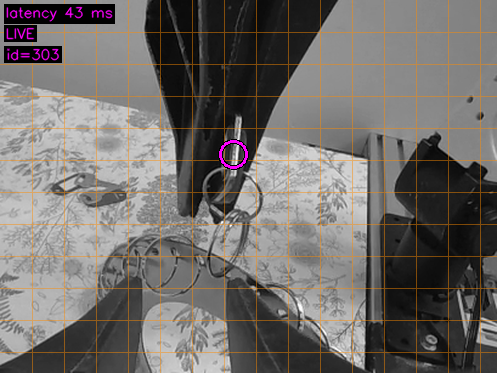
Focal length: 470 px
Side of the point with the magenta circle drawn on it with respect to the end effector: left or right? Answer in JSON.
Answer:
{"value": "right"}
